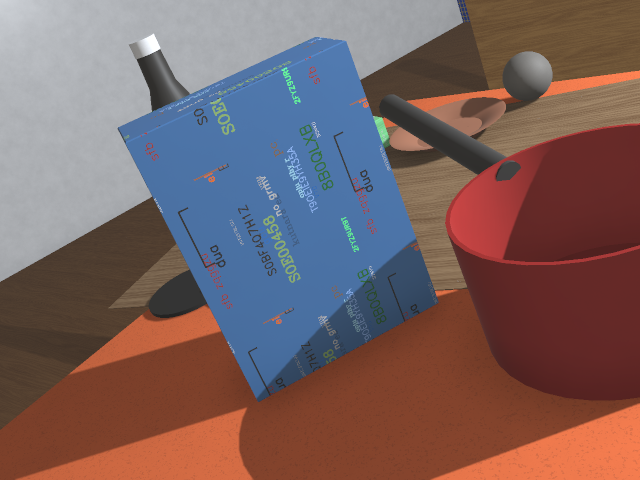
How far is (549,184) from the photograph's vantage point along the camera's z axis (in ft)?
1.724

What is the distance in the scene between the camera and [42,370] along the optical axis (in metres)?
2.570

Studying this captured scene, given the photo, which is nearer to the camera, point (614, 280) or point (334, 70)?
point (614, 280)

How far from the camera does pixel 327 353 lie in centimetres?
54.3

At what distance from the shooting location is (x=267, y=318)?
51.7 centimetres

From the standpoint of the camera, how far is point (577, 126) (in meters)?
0.756

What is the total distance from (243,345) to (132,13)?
11.625ft

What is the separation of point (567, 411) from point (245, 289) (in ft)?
0.724

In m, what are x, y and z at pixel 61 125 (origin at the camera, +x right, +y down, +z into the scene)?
(-1.283, -0.568, 3.638)

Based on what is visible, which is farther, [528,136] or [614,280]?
[528,136]

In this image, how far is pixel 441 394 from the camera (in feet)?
1.546

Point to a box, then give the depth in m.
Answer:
[285,211], 0.498 m

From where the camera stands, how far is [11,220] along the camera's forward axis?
3596 mm

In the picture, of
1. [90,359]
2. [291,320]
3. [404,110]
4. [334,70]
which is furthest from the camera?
[90,359]

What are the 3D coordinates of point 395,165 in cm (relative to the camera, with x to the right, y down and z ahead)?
(8.7, -8.6, 84.7)

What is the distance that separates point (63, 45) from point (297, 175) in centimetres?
344.1

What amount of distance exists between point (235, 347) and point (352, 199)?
0.435 ft

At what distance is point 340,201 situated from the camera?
20.07 inches
